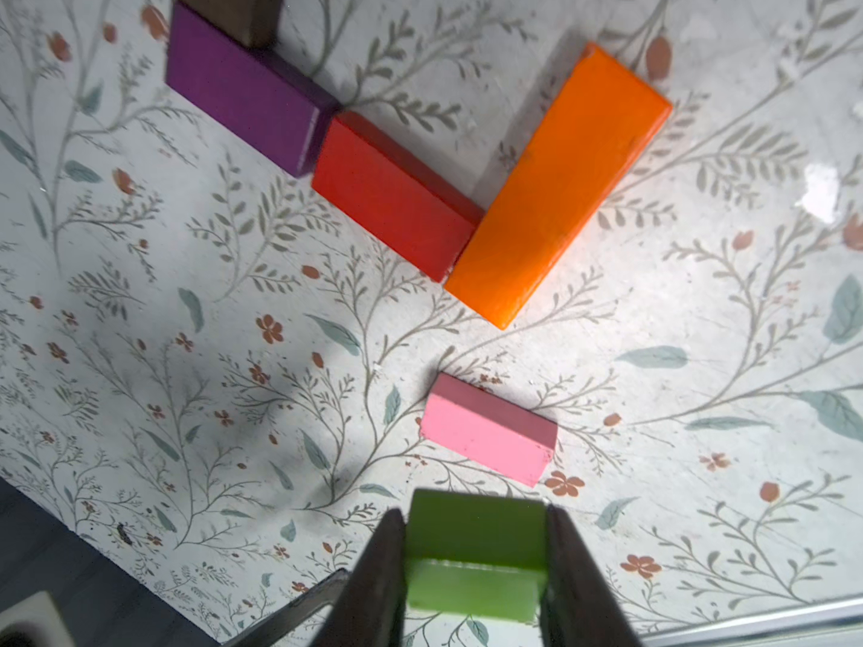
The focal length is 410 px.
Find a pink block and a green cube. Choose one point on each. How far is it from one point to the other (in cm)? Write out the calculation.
Pink block: at (472, 421), depth ≈ 18.5 cm
Green cube: at (476, 539), depth ≈ 8.2 cm
Difference across the image ≈ 0.7 cm
Depth difference = 18.5 - 8.2 = 10.3 cm
Distance = √(difference across the image² + depth difference²) = √(0.7² + 10.3²) = 10.3 cm
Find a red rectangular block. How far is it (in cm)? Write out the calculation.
Pixel: (372, 177)
Opposite edges: (323, 142), (463, 247)
Size in pixels = √((463 - 323)² + (247 - 142)²) = 175 px
Physical size ≈ 6.0 cm
Depth = focal length × physical size / size in pixels = 410 × 6.0 / 175 = 14.1 cm
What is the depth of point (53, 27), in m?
0.17
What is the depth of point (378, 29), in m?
0.14
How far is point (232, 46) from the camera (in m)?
0.14
